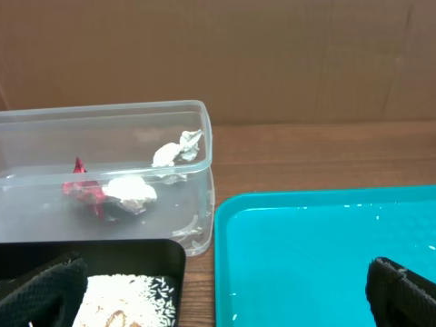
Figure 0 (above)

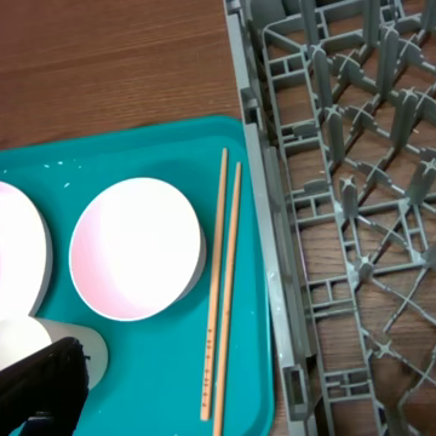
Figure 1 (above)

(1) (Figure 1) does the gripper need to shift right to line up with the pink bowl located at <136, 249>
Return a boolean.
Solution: False
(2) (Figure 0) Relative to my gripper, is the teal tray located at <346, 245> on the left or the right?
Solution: Right.
